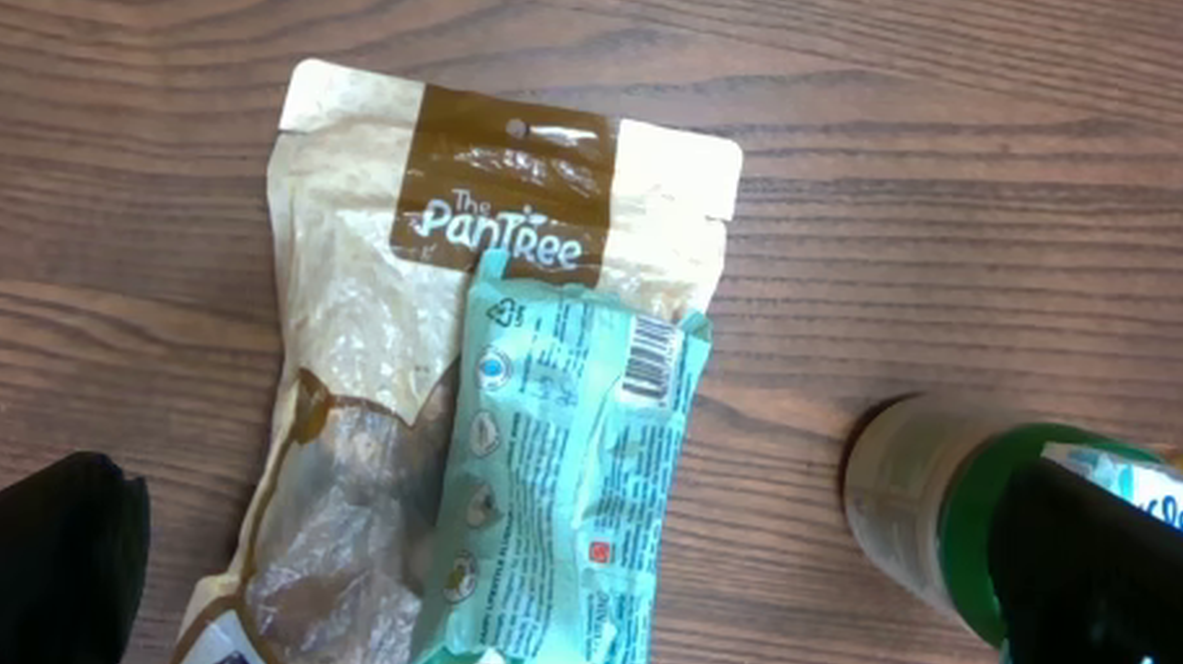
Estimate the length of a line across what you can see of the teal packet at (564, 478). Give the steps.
Physical size ≈ 6.5 cm
Endpoints: (447, 459), (667, 495)
Size in pixels = sqrt((667 - 447)^2 + (495 - 459)^2) = 223 px
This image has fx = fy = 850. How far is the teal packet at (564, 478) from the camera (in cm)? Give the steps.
Distance from the camera = focal length * physical size / size in pixels = 850 * 6.5 / 223 = 24.8 cm
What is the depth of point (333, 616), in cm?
24.3
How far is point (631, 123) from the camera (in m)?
0.299
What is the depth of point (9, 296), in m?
0.272
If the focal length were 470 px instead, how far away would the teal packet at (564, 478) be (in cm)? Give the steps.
Distance from the camera = focal length * physical size / size in pixels = 470 * 6.5 / 223 = 13.7 cm
